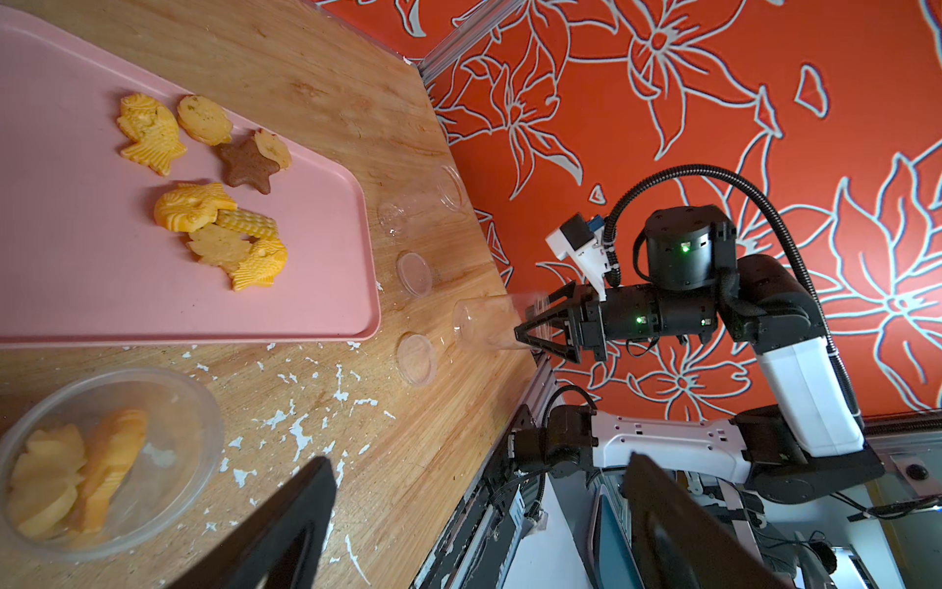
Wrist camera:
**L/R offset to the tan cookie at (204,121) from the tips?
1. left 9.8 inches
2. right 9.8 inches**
1

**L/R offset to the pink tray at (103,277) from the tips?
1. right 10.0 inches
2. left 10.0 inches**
2

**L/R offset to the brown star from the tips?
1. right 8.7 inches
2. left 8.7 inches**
2

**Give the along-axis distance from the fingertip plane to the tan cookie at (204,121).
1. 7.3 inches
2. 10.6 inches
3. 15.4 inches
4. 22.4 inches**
2

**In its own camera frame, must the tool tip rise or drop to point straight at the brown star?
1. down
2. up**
2

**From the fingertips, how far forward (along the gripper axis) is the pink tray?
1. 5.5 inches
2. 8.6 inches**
1

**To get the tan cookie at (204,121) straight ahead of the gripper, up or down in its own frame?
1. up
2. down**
1

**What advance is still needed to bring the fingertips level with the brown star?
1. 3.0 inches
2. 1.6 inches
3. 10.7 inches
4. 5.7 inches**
3

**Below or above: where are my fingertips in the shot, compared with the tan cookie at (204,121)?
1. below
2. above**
1

